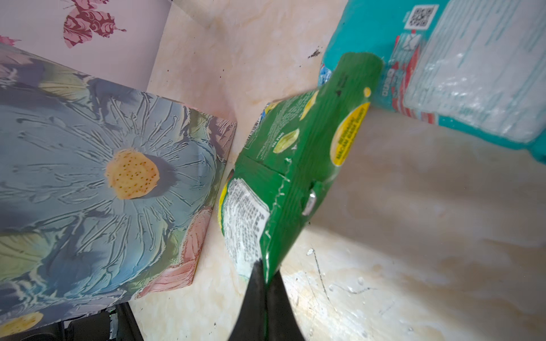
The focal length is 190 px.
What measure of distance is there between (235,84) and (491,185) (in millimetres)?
266

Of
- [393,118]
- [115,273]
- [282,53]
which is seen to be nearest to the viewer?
[393,118]

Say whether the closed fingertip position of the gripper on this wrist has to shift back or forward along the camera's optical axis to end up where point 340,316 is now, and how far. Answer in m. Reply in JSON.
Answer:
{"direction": "forward", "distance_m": 0.041}

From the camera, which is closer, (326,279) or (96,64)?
(326,279)

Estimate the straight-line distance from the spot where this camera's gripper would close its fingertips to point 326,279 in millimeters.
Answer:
78

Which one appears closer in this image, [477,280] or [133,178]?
[477,280]

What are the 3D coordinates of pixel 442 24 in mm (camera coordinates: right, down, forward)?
(97, -70, 104)

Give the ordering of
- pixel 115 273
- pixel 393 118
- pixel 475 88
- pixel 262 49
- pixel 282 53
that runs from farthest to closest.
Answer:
pixel 262 49 > pixel 282 53 > pixel 115 273 > pixel 393 118 > pixel 475 88

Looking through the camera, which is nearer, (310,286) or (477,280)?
(477,280)

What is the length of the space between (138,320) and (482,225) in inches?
17.59

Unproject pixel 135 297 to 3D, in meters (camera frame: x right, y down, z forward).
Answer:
(-0.132, 0.131, 0.196)

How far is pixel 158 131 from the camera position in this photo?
0.576 ft

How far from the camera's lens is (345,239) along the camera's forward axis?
0.143 m

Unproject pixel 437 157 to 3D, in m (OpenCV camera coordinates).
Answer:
(0.107, -0.002, 0.119)

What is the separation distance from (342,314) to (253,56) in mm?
277

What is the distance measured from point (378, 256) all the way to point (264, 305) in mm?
98

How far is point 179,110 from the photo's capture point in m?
0.197

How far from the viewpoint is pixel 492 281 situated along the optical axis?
9.6 cm

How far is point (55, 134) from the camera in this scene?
11.9 centimetres

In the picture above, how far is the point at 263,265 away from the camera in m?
0.082

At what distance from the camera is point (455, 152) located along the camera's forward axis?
114 mm

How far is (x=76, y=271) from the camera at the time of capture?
13.5 centimetres

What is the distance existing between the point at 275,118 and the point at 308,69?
0.091m

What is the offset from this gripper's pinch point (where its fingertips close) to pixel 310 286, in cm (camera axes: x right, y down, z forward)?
(3.7, 4.3, 5.9)

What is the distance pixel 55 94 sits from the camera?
0.124 meters

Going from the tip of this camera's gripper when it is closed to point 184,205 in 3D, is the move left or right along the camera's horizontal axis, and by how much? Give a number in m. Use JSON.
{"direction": "left", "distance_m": 0.081}

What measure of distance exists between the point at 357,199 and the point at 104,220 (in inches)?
7.46
